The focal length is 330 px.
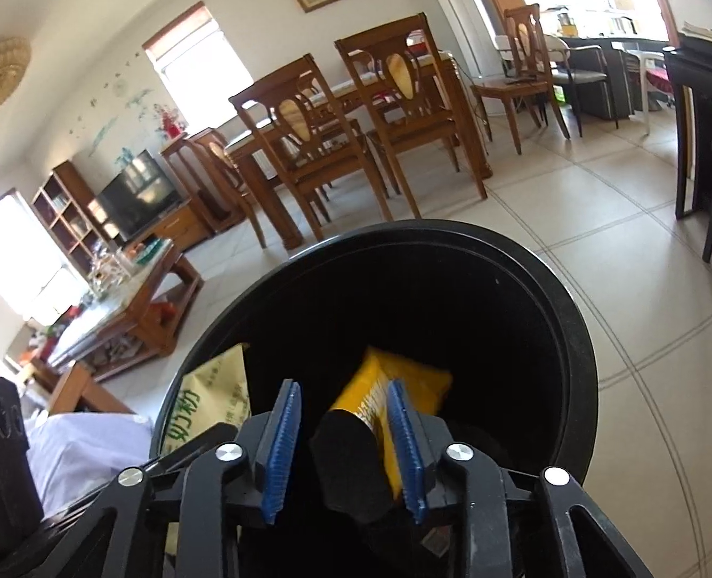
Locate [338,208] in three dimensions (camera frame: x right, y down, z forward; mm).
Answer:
(-123, -577, 2303)

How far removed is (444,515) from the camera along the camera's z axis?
5.9 cm

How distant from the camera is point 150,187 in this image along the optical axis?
3030 millimetres

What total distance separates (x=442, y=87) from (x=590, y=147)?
46.46 inches

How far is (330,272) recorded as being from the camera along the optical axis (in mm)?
265

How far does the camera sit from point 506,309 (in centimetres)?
19.5

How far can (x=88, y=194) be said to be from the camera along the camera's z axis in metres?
3.118

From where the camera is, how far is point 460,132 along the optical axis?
151.2 cm

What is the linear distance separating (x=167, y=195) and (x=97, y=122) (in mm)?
1506

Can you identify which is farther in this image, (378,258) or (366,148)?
(366,148)

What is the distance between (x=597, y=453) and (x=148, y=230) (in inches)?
155.52

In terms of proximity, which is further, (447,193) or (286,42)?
(286,42)

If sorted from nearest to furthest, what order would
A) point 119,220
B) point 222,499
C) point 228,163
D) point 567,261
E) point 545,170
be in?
1. point 222,499
2. point 567,261
3. point 545,170
4. point 228,163
5. point 119,220

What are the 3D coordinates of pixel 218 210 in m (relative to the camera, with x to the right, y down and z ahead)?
(-1.466, -0.865, 3.284)

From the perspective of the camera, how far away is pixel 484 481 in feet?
0.199

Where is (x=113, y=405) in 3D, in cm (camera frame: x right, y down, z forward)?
(-108.3, 50.6, 111.7)

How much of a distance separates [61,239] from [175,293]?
9.657 feet

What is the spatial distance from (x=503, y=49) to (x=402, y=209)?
1986 mm

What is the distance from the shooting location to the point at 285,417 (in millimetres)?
95

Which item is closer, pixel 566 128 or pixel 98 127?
pixel 566 128

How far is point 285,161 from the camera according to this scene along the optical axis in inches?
64.95

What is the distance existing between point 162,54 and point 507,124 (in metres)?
3.523

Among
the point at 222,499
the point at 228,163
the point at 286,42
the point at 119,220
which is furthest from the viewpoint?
the point at 119,220
